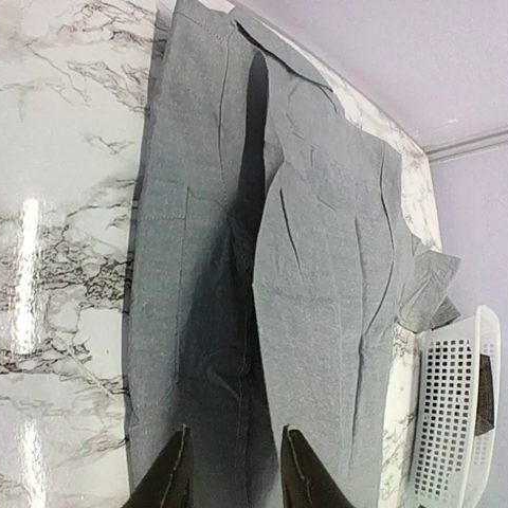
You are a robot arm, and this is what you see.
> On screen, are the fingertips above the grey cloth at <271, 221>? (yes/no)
No.
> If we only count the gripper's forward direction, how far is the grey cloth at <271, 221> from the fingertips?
The grey cloth at <271, 221> is 0.202 metres ahead.
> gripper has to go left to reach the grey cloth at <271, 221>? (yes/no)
No.
